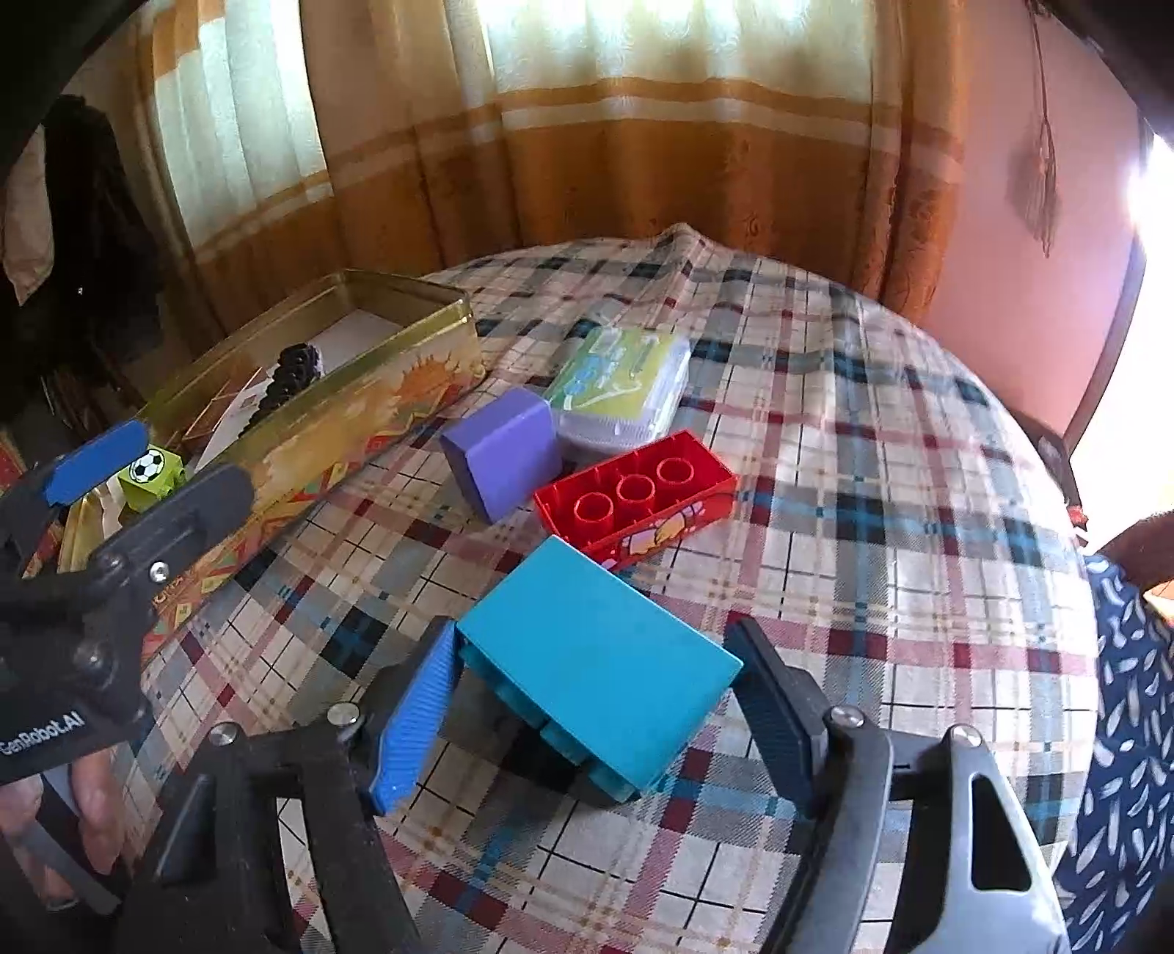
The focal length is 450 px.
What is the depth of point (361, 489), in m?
0.198
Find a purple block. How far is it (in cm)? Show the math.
Position in the image: (503, 452)
Endpoints: (457, 482), (554, 425)
Apparent size = √((554 − 457)² + (482 − 425)²) = 113 px
Physical size ≈ 4.2 cm
Distance from the camera = focal length × physical size / apparent size = 450 × 4.2 / 113 = 16.7 cm
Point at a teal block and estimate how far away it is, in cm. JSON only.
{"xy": [625, 680], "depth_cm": 9.6}
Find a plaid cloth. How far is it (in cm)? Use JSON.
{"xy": [894, 538], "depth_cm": 14.3}
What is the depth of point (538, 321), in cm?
28.6
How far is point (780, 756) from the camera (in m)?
0.074
